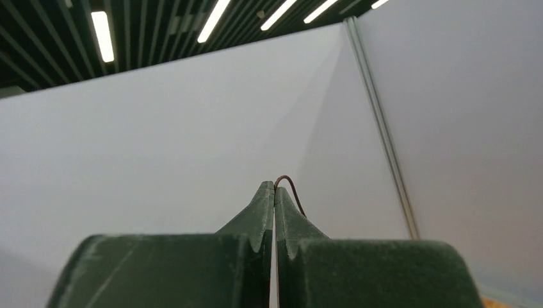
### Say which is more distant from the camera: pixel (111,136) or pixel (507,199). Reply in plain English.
That's pixel (507,199).

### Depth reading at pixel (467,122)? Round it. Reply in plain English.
76 centimeters from the camera.

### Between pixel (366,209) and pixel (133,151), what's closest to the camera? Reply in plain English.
I'd say pixel (133,151).

